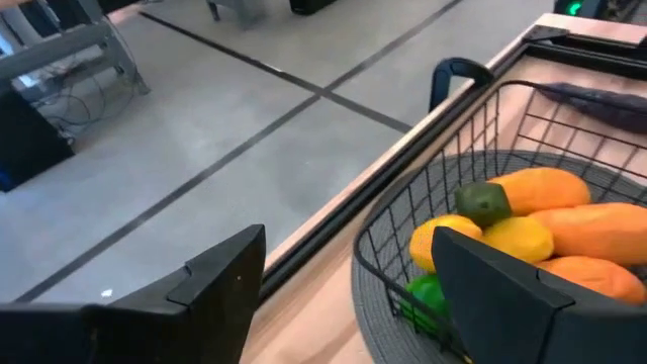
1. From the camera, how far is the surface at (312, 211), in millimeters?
1511 millimeters
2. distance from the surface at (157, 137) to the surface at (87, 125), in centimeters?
70.2 centimeters
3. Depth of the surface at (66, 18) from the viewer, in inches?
89.7 inches
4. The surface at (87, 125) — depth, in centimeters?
238.2 centimeters
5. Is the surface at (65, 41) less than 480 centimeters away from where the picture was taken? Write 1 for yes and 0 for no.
1
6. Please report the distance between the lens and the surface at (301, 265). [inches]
15.0 inches
